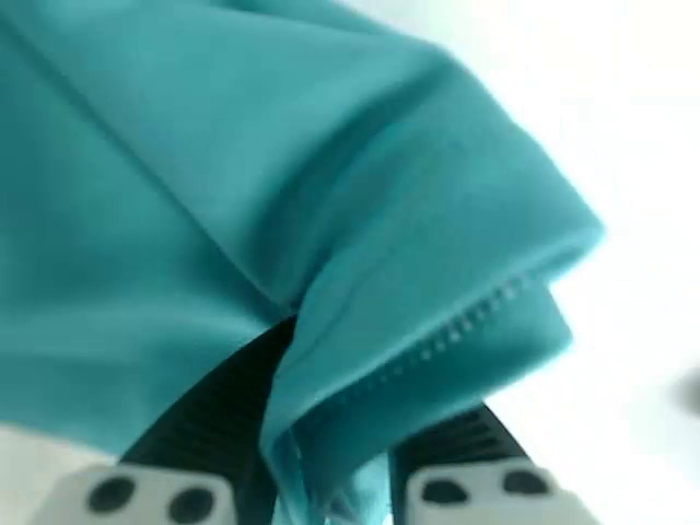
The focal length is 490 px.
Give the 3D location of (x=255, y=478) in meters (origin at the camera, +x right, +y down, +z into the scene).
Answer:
(-0.018, 0.036, 0.083)

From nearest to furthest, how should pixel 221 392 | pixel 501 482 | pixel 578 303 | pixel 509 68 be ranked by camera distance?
pixel 501 482, pixel 221 392, pixel 509 68, pixel 578 303

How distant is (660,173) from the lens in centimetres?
13.5

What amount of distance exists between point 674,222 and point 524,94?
0.059m

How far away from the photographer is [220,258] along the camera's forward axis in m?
0.141

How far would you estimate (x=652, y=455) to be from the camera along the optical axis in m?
0.183

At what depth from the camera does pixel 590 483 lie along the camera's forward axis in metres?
0.190

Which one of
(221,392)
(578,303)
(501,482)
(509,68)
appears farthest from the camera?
(578,303)

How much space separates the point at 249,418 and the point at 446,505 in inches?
1.59

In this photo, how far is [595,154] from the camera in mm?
133

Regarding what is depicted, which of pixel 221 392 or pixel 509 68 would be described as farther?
pixel 509 68

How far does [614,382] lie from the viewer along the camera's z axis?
0.169 m

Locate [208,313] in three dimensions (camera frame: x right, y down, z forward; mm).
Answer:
(-46, 15, 148)

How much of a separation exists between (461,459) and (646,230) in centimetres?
9.9

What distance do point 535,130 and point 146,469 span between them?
117 mm

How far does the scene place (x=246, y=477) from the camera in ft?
0.262

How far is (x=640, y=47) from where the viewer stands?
120 mm

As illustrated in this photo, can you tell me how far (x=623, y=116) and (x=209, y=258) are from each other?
11.8cm

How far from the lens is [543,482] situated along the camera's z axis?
3.01 inches

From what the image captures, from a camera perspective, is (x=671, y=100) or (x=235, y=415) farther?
(x=671, y=100)

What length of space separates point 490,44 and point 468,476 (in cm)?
9.8

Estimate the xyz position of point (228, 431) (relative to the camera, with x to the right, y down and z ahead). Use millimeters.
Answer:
(-24, 31, 90)

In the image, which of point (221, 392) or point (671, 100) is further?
point (671, 100)
